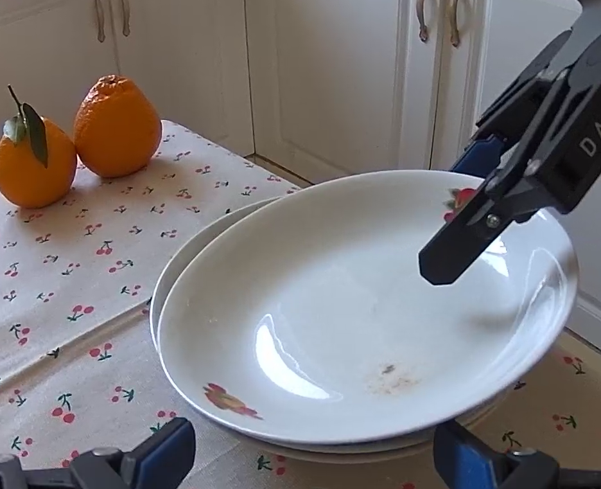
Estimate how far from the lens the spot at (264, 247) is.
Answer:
231 mm.
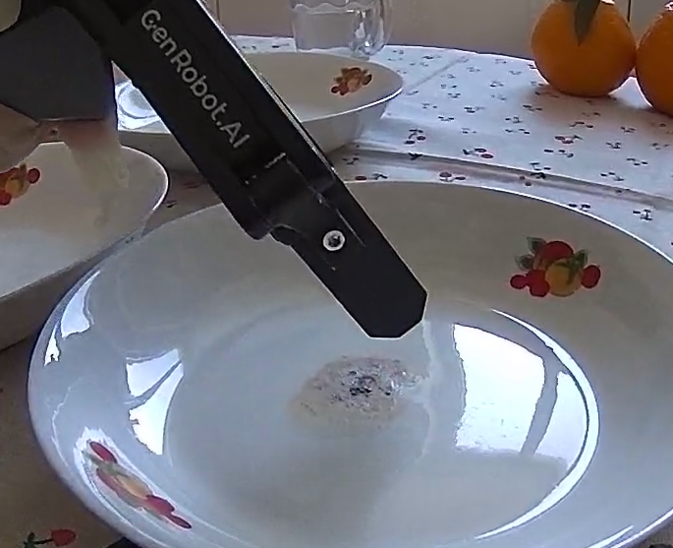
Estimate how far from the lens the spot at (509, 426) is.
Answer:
173 mm.
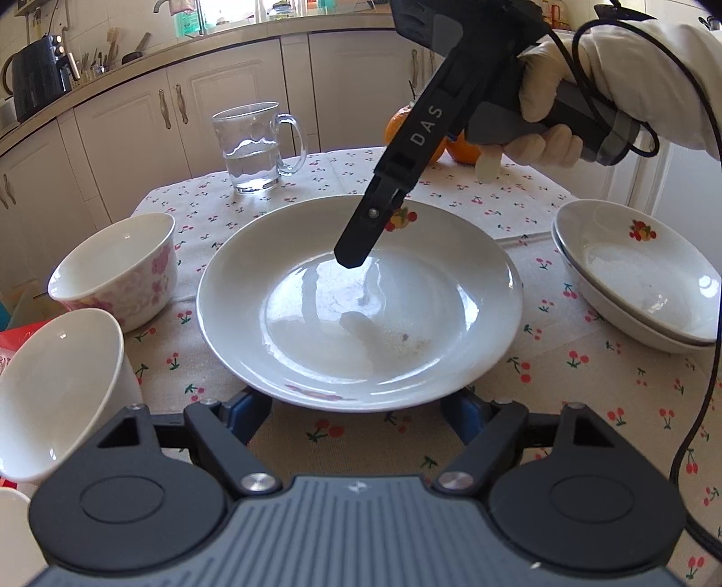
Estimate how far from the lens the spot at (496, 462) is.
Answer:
65 mm.
